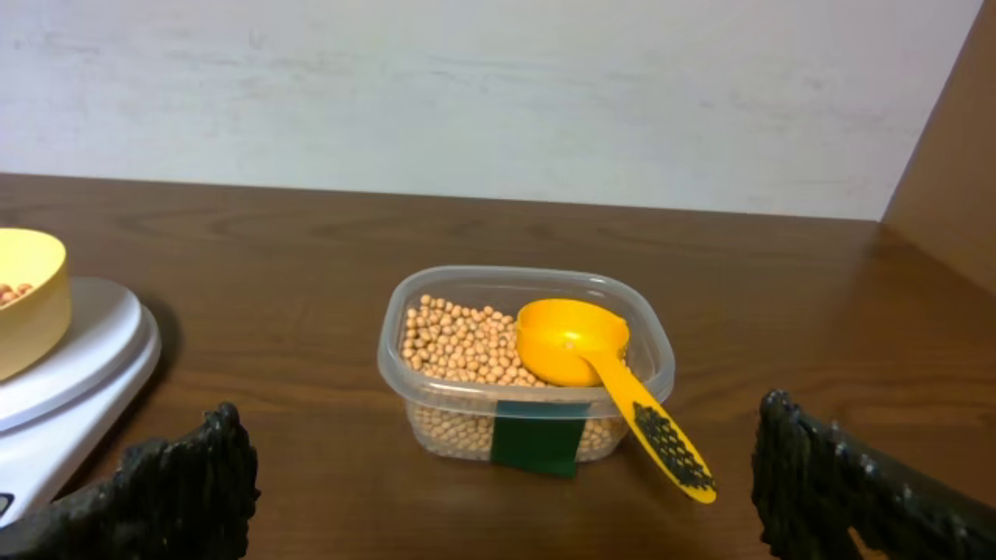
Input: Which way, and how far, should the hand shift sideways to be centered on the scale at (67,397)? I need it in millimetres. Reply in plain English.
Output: 228 mm to the left to line up with the scale.
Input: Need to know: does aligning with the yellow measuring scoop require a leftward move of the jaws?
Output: no
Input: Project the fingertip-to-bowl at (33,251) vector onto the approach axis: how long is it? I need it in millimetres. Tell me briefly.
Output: 210 mm or so.
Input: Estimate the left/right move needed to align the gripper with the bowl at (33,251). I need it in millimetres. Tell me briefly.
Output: 281 mm to the left, more or less.
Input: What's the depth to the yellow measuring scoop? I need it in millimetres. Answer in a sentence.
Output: The yellow measuring scoop sits about 282 mm away.
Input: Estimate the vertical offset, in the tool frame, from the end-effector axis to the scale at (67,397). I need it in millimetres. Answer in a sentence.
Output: The gripper's vertical error to the scale at (67,397), expressed in its own frame, is 98 mm down.
